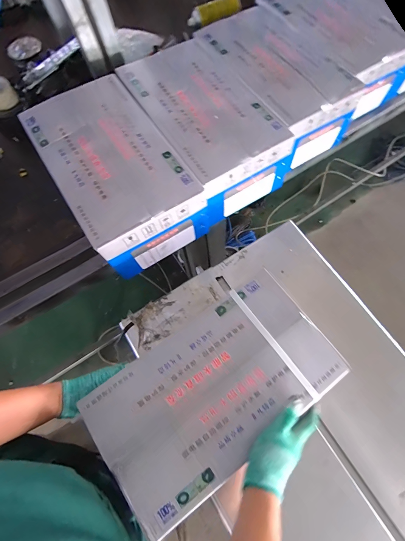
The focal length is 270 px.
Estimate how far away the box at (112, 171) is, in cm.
62.4
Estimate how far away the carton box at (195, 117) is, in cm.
67.3
